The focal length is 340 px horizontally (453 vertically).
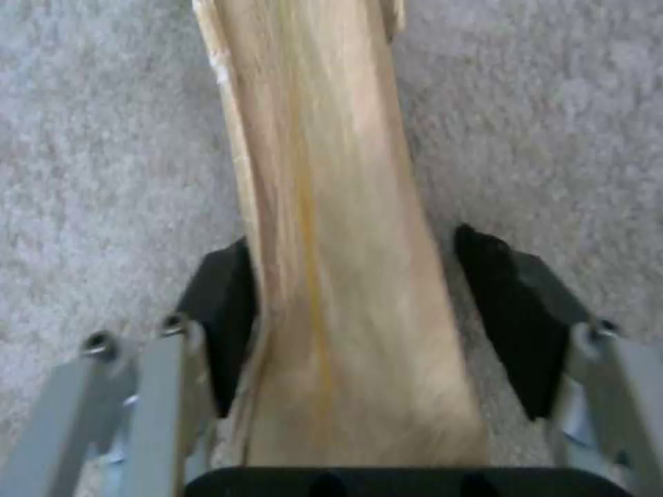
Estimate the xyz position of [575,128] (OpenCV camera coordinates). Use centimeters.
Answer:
(8.5, -3.2, 11.6)

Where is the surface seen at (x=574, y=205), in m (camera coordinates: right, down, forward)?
(0.086, -0.012, 0.119)

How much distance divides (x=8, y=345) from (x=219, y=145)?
11.7 centimetres

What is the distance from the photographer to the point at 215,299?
0.090m

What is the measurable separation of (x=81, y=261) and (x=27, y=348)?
0.040m

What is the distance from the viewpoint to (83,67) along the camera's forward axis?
136 mm

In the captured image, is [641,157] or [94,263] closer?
[641,157]

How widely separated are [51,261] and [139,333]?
0.046 metres

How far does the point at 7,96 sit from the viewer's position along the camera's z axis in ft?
0.459

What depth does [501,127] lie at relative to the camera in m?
0.120

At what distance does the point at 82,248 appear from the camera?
0.139 metres

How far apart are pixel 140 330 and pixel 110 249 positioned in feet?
0.092

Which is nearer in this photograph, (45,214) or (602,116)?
(602,116)

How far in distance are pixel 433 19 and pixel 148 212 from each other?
0.125 meters

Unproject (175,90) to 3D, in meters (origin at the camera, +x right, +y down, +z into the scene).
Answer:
(-0.062, -0.047, 0.132)

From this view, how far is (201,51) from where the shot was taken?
130 mm

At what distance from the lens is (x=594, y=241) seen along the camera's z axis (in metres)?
0.119

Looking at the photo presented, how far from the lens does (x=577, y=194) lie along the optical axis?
11.8 centimetres

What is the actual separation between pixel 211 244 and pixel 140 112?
4.9cm

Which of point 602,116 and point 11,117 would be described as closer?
point 602,116

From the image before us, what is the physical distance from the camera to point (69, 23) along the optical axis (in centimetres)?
13.5
